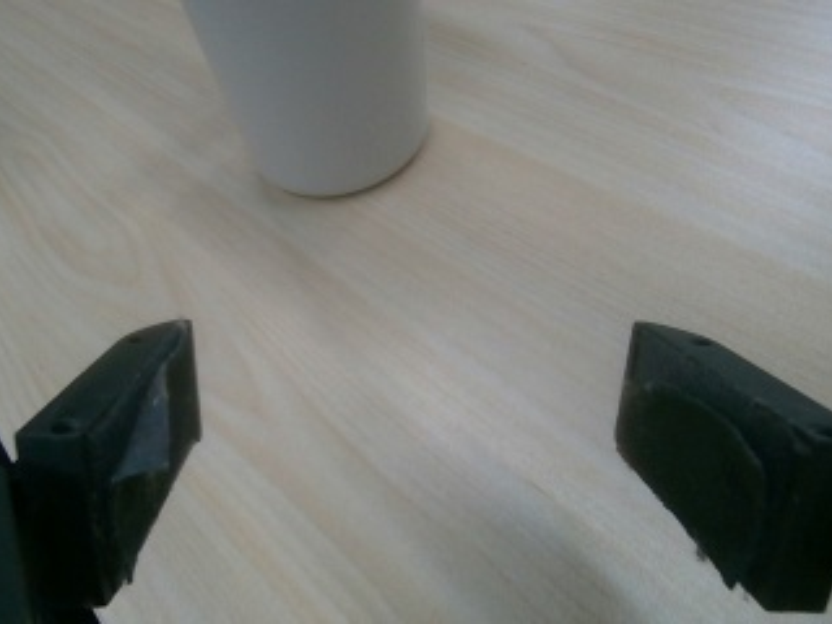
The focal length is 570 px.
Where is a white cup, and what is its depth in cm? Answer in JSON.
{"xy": [315, 61], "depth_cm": 15.9}
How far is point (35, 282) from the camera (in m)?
0.214
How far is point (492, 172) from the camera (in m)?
0.200
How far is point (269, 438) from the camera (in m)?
0.158
